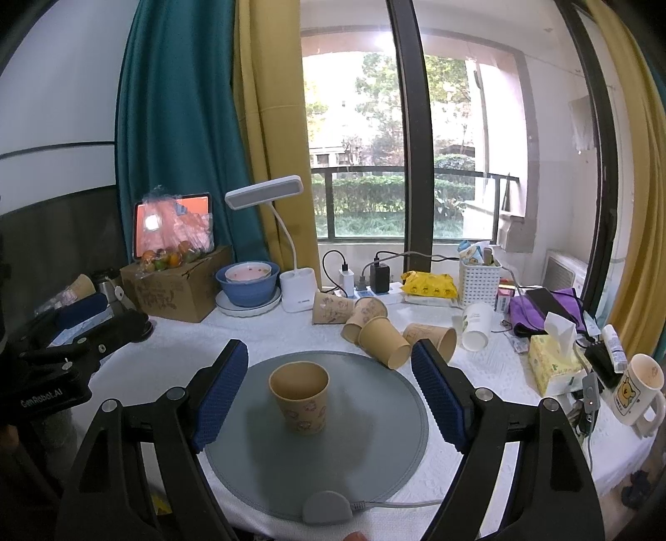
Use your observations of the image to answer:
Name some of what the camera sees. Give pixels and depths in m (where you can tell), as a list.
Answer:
- desk lamp (298, 291): 0.642 m
- white basket (479, 279): 0.525 m
- cardboard box (175, 283): 0.512 m
- mug (637, 387)
- tissue box (554, 362)
- white cup (475, 325): 0.408 m

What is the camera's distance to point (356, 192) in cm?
206.1

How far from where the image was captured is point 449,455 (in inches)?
9.16

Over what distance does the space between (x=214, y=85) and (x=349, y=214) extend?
1.728m

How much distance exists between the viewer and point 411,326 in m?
0.432

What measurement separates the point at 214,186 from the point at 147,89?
42.3 centimetres

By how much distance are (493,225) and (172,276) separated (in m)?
2.373

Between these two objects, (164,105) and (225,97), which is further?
(164,105)

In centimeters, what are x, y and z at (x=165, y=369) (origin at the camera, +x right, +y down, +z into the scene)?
(-31.4, 18.4, 39.2)

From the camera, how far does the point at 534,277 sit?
1.833 metres

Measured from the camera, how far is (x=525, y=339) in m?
0.397

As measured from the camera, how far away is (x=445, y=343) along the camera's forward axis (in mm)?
396

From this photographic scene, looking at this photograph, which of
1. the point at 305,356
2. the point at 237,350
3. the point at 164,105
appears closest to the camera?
the point at 237,350

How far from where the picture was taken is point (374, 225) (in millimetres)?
2148

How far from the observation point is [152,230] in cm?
57.6

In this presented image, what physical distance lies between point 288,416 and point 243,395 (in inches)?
4.66

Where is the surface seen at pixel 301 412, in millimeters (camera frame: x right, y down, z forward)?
(-33, 160, 263)

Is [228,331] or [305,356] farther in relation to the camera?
[228,331]
